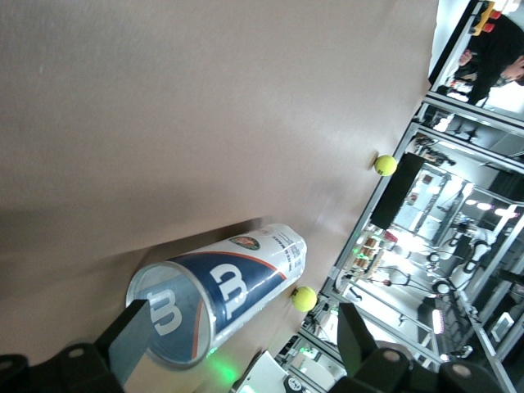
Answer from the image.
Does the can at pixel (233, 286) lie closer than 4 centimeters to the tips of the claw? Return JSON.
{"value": false}
